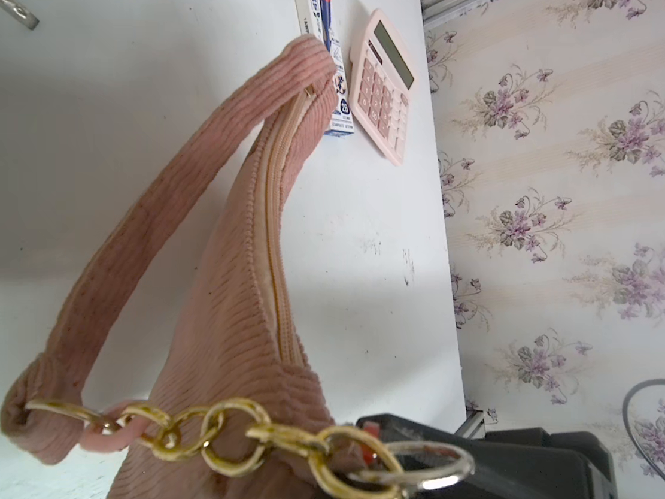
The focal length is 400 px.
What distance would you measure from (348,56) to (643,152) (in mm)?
492

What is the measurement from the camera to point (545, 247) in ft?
2.273

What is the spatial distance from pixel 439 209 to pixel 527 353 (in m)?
0.298

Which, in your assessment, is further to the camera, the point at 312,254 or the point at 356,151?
the point at 356,151

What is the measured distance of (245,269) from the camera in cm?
14.3

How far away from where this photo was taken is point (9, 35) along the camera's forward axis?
222mm

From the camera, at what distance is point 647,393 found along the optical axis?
609 millimetres

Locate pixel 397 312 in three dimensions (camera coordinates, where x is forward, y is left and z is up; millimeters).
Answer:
(528, -87, -79)

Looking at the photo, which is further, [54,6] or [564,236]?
[564,236]

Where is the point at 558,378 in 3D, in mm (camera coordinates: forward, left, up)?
(681, -398, -212)

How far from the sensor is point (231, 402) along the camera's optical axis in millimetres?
107

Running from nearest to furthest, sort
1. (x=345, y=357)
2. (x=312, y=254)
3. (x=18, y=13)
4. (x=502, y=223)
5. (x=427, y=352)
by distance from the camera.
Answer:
1. (x=18, y=13)
2. (x=312, y=254)
3. (x=345, y=357)
4. (x=427, y=352)
5. (x=502, y=223)

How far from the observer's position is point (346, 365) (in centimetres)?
42.5

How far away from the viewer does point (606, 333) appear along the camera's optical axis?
2.098 ft

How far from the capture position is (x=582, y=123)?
2.161ft

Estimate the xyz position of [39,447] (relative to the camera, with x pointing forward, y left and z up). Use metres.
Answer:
(0.165, 0.116, -0.074)

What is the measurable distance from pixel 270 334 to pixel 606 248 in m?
0.702

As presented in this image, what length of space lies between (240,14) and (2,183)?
232 mm

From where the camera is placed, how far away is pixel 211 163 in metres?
0.193

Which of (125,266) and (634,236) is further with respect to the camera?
(634,236)

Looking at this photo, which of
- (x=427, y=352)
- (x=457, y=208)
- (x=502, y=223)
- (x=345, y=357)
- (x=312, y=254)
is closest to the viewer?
(x=312, y=254)

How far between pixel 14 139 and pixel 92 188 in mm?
40

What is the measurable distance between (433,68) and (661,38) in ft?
1.219
